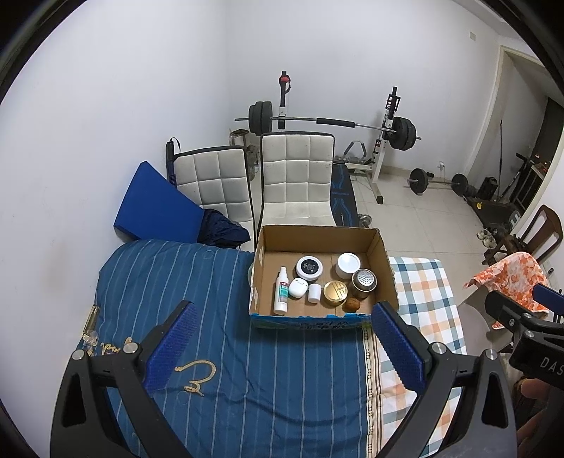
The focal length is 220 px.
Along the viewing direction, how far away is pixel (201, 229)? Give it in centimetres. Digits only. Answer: 99.7
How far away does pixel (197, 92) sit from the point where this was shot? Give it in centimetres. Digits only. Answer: 102.3
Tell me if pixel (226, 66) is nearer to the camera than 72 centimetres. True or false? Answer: False.
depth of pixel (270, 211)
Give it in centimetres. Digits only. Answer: 121.9
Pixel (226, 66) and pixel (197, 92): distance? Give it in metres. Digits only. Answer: 0.684
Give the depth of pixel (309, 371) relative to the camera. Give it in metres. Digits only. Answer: 0.430
